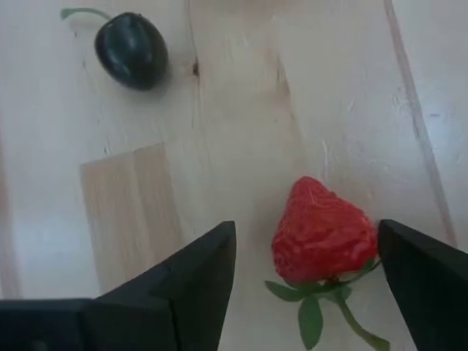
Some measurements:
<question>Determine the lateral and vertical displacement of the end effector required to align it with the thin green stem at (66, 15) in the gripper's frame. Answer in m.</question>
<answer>Left by 0.099 m, up by 0.073 m</answer>
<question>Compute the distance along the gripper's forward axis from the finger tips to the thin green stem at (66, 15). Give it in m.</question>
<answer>0.051 m</answer>
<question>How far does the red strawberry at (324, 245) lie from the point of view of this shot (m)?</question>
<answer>0.084 m</answer>
